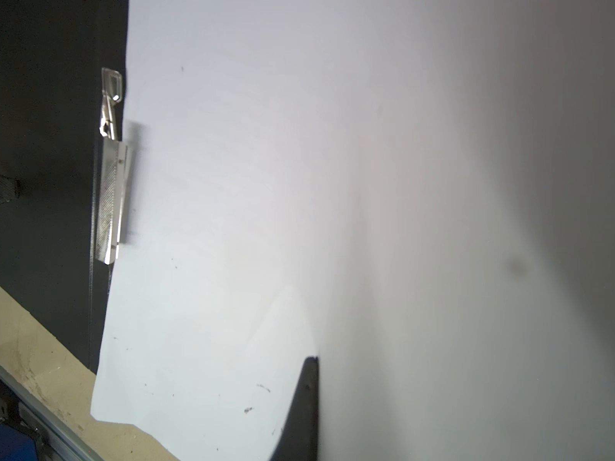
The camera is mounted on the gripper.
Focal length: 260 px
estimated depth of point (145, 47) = 5 inches
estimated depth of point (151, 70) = 5 inches
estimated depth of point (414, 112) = 4 inches
